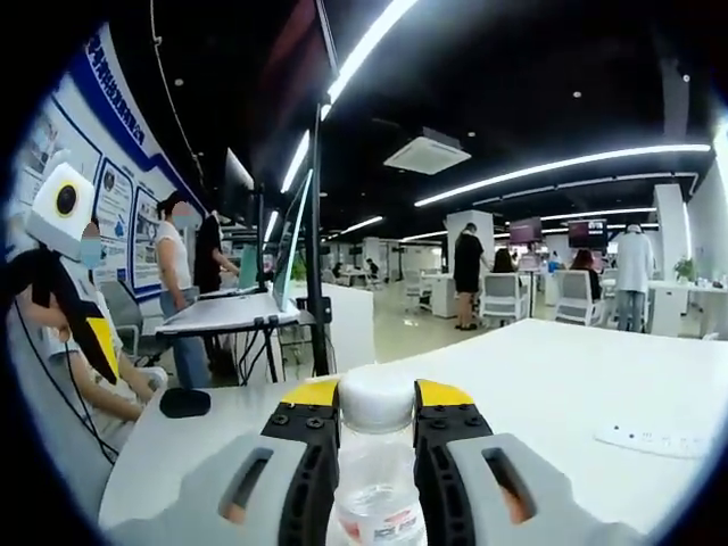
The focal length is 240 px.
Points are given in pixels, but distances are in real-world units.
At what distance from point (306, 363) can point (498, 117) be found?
354.4 centimetres

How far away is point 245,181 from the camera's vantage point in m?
1.251

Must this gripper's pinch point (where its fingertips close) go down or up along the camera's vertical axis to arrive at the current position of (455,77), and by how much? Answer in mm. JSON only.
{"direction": "up", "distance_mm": 1985}

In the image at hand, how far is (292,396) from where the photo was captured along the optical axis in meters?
0.085

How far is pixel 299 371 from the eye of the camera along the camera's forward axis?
2.022m

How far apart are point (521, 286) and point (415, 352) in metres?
1.437

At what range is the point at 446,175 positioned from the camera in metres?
4.084

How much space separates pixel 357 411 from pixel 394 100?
9.282 feet

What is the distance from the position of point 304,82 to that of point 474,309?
3.544m

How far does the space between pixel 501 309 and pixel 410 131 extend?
246.7cm

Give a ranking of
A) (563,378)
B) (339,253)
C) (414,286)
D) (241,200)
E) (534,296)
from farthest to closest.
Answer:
(339,253), (414,286), (534,296), (241,200), (563,378)

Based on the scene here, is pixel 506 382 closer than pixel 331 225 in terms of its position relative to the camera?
Yes

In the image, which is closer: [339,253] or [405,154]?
[405,154]

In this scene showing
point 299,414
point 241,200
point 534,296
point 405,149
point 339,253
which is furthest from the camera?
point 339,253

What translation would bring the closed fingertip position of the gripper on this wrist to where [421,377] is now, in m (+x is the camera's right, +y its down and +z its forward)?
(0.081, 0.147, 0.316)

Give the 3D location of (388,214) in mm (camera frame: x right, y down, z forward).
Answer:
(307, -1430, 5410)

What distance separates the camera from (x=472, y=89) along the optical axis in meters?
1.751

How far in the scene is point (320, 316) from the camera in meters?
0.529

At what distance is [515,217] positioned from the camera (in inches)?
205.92

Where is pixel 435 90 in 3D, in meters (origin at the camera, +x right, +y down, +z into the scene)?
(0.621, -1.929, 1.873)

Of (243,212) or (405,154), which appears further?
(405,154)

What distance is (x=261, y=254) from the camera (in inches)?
50.08

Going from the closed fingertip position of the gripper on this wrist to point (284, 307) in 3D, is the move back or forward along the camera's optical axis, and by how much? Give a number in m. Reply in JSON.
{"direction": "forward", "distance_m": 0.239}

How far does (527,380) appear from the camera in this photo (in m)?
0.364

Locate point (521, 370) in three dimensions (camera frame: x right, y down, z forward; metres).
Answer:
(0.310, 0.199, 0.410)

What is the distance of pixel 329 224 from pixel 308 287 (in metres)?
4.731

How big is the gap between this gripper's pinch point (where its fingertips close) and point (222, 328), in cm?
31.4
